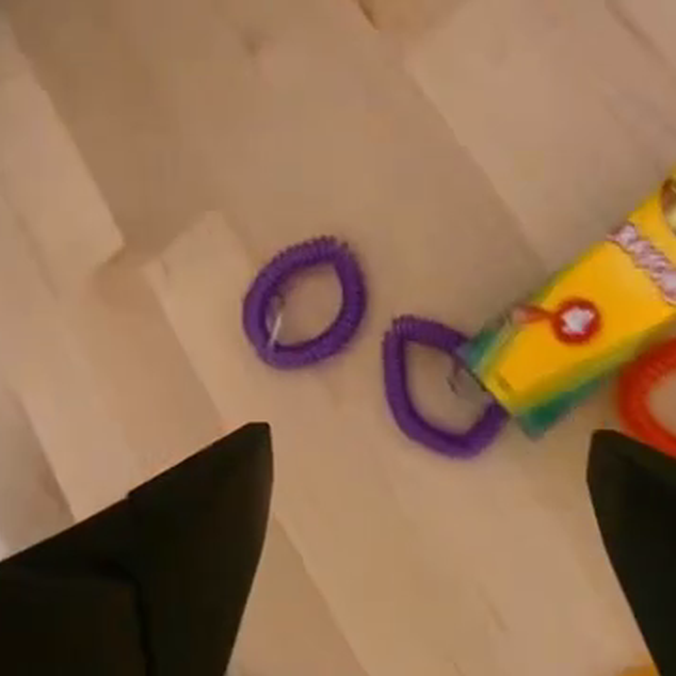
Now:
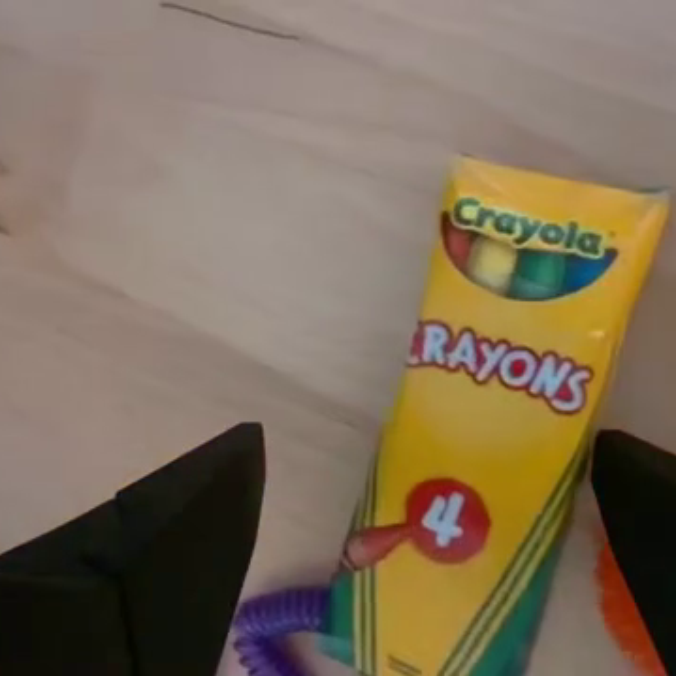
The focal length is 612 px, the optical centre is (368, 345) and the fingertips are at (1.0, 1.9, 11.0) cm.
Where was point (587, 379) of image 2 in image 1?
out of view
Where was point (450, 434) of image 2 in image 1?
[607, 280]
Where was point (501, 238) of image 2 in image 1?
out of view
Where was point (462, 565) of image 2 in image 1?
[569, 346]
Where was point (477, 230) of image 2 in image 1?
out of view
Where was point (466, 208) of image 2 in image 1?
out of view
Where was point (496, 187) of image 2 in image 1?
out of view
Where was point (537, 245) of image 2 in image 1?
out of view
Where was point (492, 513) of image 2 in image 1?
[603, 329]
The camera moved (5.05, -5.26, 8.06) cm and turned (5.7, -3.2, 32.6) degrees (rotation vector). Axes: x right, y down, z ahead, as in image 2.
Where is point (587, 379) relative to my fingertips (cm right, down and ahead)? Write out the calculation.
Match in image 1: out of view, so can't triangulate
Depth by eye: about 9.0 cm
Right of the camera = (x - centre x) * depth / focal length = (587 - 368) * 9.0 / 612 = 3.2 cm
Down from the camera = (y - centre y) * depth / focal length = (379 - 345) * 9.0 / 612 = 0.5 cm
From the fingertips = (right, down, depth) - fingertips = (3.2, 0.5, 9.0) - (1.0, 1.9, 11.0) = (2.2, -1.4, -2.0) cm
Is that point where the fingertips would close? no
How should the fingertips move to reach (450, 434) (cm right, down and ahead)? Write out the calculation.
Match in image 1: (607, 280)
Lens distortion: small
Corrected for the turn = (607, 280) rotated by (-5.7, 3.2, -32.6) degrees = (584, 209)
Shift in y = 209 - 434 = -225 px
Pixels from centre = 209 - 345 = -136 px
Depth = (focal length * move down - pixels from centre * move ahead) / shift = (612 * (-5.26) - (-136) * 8.06) / (-225) = (-3219.12 - (-1096.16)) / (-225) = -2122.96 / (-225) = 9.4 cm
Right of the camera = (x - centre x) * depth / focal length = (450 - 368) * 9.4 / 612 = 1.3 cm
Down from the camera = (y - centre y) * depth / focal length = (434 - 345) * 9.4 / 612 = 1.4 cm
From the fingertips = (right, down, depth) - fingertips = (1.3, 1.4, 9.4) - (1.0, 1.9, 11.0) = (0.3, -0.5, -1.6) cm
Is that point where the fingertips would close? maybe
